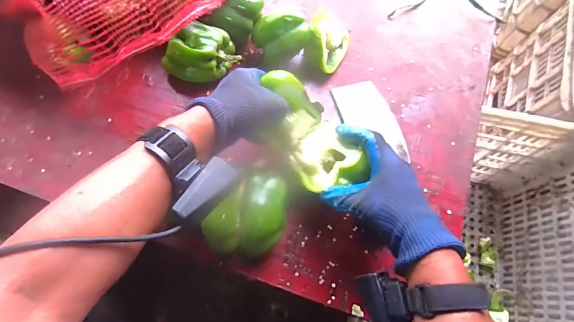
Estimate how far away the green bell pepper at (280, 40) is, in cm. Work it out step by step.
Edge pixels: (251, 37), (309, 37)
Physical size ≈ 9.2 cm
Size in the image = 309 - 251 = 58 px
Focal length ≈ 330 px
Distance from the camera = focal length * physical size / size in the image = 330 * 9.2 / 58 = 52.3 cm
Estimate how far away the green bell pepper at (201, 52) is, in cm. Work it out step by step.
Edge pixels: (162, 58), (241, 58)
Physical size ≈ 12.5 cm
Size in the image = 241 - 162 = 79 px
Distance from the camera = focal length * physical size / size in the image = 330 * 12.5 / 79 = 52.2 cm
